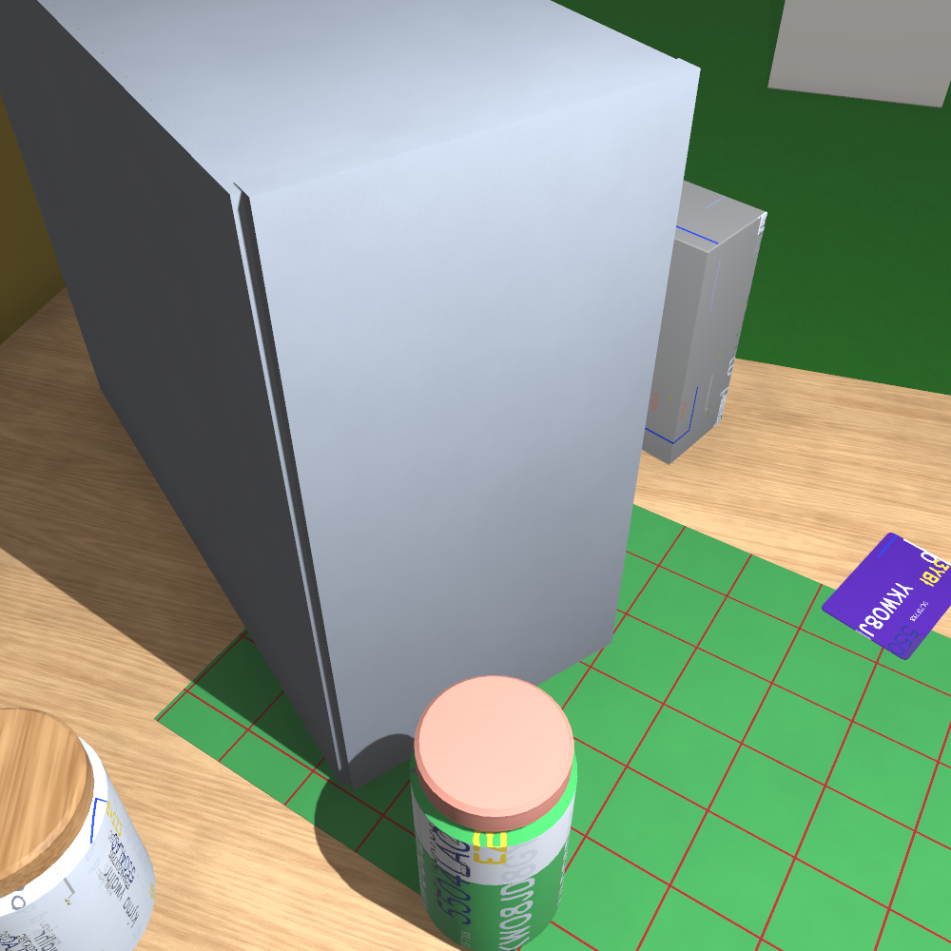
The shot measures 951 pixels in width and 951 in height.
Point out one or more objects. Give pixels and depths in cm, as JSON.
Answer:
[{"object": "jar", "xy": [493, 810], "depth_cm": 34.8}]

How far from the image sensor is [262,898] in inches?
17.74

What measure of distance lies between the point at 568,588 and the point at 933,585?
9.68 inches

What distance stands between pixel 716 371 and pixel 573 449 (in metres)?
0.257

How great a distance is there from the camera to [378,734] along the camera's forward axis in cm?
47.0

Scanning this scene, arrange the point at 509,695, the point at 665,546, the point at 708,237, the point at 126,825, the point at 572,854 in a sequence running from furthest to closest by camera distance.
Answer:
the point at 665,546 → the point at 708,237 → the point at 572,854 → the point at 126,825 → the point at 509,695

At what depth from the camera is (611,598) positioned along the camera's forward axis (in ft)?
1.715

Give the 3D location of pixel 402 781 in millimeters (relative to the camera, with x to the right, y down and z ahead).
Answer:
(-37, 154, 493)

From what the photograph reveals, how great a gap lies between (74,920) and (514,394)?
0.879 feet

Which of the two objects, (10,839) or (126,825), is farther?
(126,825)

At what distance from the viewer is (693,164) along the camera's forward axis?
2395 mm

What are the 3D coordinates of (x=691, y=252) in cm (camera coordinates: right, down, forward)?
(12.4, -12.7, 55.8)

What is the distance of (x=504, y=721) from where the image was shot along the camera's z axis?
37.4 centimetres

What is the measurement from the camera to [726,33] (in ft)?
9.984

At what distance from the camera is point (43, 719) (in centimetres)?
39.2

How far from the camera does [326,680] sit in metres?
0.430

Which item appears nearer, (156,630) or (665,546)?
(156,630)

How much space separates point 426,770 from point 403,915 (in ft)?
0.415
